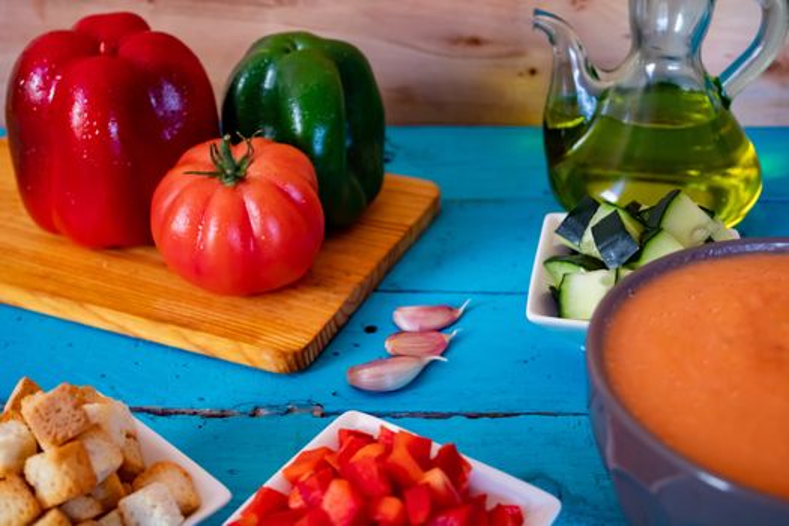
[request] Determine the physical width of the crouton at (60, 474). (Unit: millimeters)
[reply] 18 mm
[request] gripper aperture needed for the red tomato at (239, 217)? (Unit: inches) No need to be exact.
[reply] 3 in
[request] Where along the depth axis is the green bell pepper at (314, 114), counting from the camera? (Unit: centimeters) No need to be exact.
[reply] 70 cm
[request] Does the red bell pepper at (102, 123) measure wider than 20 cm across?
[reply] No
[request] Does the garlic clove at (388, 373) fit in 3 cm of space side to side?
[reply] Yes
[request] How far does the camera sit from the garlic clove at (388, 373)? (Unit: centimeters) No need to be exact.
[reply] 62 cm
